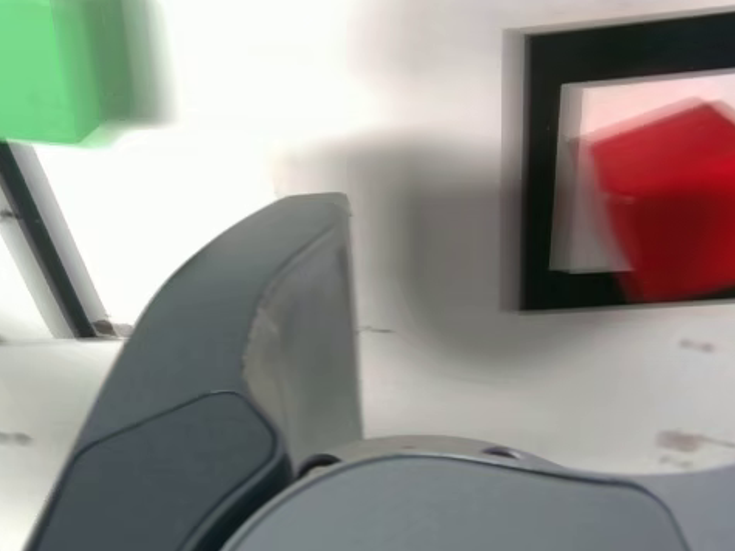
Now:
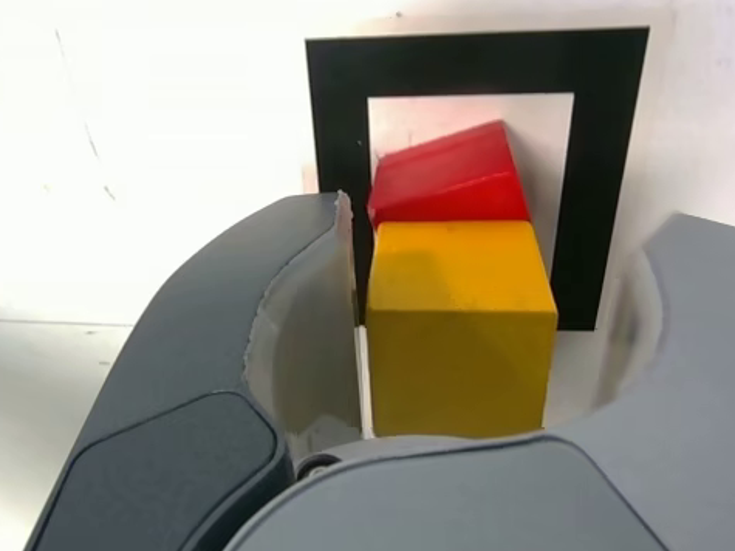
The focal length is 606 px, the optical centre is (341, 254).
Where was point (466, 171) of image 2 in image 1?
[707, 150]
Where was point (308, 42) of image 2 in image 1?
[526, 36]
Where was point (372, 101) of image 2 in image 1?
[578, 89]
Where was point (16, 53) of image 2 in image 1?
[214, 70]
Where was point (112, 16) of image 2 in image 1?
[318, 25]
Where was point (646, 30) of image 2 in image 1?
out of view
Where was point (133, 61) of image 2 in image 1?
[337, 68]
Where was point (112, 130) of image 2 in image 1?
[307, 139]
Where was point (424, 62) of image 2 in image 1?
[635, 47]
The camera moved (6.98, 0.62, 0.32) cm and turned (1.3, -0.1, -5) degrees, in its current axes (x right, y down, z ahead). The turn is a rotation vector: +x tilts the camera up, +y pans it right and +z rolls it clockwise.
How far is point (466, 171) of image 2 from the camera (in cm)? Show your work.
In image 1: (707, 150)
Lens distortion: small
Without the rotation = (707, 150) rotated by (-1.3, 0.1, 5) degrees = (714, 196)
Shift in x = 714 - 466 = 248 px
Pixels from centre = 714 - 341 = 373 px
Depth = (focal length × move right - pixels from centre × move ahead) / shift = (606 × 6.98 - 373 × 0.32) / 248 = (4229.88 - 119.36) / 248 = 4110.52 / 248 = 16.6 cm
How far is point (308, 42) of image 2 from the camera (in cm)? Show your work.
In image 1: (526, 36)
Lens distortion: small
Without the rotation = (526, 36) rotated by (-1.3, 0.1, 5) degrees = (543, 68)
Shift in x = 543 - 308 = 235 px
Pixels from centre = 543 - 341 = 202 px
Depth = (focal length × move right - pixels from centre × move ahead) / shift = (606 × 6.98 - 202 × 0.32) / 235 = (4229.88 - 64.64) / 235 = 4165.24 / 235 = 17.7 cm
